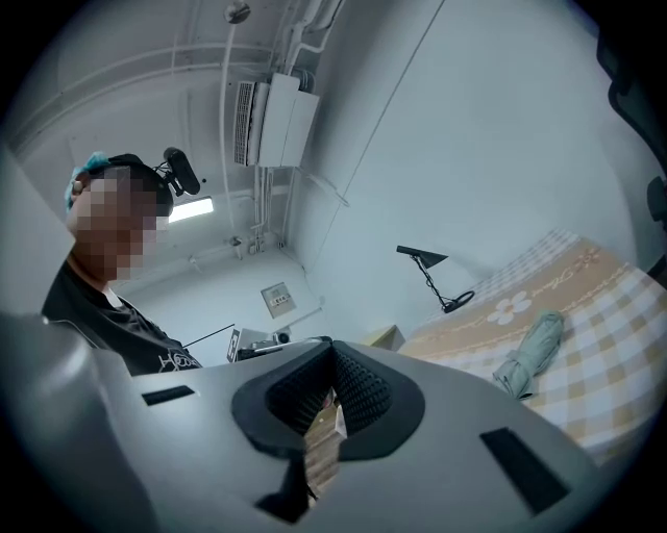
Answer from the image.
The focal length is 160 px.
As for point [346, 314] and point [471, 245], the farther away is point [346, 314].
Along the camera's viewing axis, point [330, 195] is 5.7 feet out.
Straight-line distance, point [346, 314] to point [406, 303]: 3.7 feet.
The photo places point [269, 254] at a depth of 9.8 feet.
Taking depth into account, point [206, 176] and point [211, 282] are 5.6 feet apart.
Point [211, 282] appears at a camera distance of 7.6 feet.
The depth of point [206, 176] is 5.2 feet.
